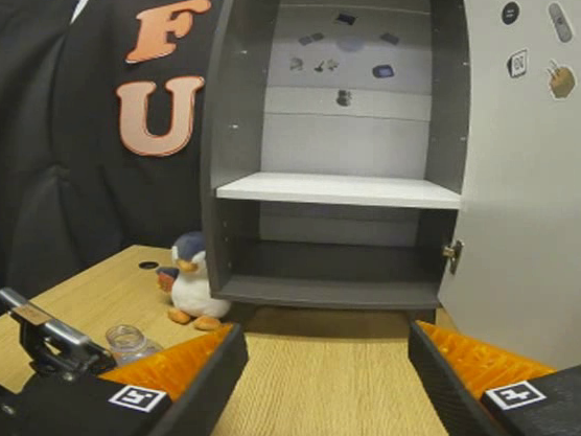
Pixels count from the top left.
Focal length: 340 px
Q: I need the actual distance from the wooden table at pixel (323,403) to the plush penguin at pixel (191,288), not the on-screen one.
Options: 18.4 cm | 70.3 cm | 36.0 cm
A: 36.0 cm
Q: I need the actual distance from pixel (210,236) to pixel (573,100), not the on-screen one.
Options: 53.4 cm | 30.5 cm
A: 53.4 cm
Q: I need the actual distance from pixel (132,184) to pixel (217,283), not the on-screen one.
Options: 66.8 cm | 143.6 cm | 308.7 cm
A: 66.8 cm
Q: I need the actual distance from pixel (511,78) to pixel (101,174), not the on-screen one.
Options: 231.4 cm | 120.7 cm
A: 120.7 cm
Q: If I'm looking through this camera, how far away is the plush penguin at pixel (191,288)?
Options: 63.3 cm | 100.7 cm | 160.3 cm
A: 63.3 cm
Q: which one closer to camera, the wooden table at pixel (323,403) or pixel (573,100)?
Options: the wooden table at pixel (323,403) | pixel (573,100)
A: pixel (573,100)
